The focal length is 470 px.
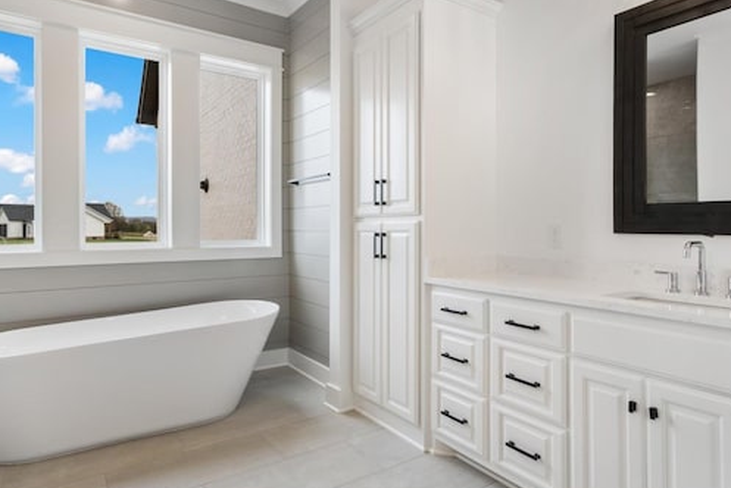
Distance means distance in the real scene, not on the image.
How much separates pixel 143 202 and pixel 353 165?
1.64 metres

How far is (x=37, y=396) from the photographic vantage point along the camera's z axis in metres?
2.31

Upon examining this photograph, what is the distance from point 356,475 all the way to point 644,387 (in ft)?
4.38

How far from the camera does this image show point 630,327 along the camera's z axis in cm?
159

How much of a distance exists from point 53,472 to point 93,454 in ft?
0.65

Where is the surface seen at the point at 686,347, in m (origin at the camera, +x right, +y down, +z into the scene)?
(0.99, 0.32, 1.45)

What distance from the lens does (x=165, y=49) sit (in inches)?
135

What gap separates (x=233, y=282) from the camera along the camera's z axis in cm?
373

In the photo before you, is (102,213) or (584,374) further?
(102,213)

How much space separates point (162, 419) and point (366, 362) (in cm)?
119

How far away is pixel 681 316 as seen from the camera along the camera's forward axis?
1.44 m

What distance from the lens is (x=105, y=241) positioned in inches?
131

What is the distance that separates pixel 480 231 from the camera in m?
2.65

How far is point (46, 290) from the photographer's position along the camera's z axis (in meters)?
3.03

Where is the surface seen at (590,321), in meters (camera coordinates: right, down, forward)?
(0.82, 0.28, 1.71)

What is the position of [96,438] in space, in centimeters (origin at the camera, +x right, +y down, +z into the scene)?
(-140, 101, 252)

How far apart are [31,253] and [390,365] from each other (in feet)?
7.56

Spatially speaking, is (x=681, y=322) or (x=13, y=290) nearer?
(x=681, y=322)

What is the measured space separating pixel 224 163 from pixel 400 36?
6.27 ft

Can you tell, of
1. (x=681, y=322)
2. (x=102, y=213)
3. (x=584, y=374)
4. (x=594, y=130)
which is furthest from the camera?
(x=102, y=213)

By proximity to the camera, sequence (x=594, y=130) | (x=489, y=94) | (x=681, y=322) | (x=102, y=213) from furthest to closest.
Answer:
1. (x=102, y=213)
2. (x=489, y=94)
3. (x=594, y=130)
4. (x=681, y=322)

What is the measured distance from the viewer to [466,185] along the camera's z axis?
2.59 m

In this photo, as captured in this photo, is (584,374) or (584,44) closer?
(584,374)
